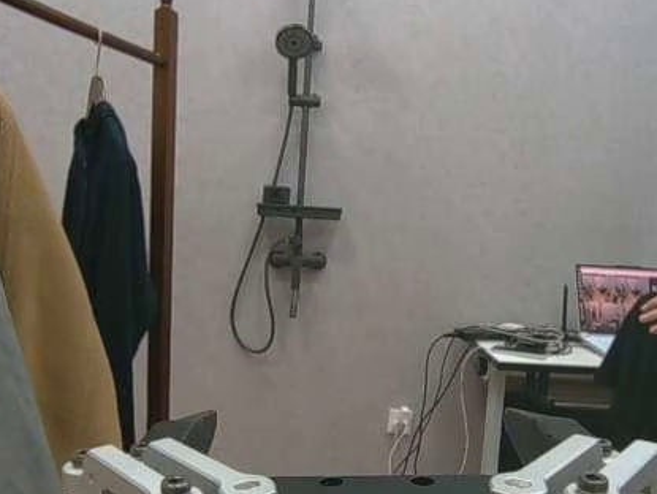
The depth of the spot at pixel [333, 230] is 185 cm.
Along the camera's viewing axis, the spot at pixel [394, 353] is 187 cm out.
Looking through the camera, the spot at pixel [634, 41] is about 187 cm away.
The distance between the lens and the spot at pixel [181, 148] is 181 cm.
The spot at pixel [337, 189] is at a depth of 185 cm.
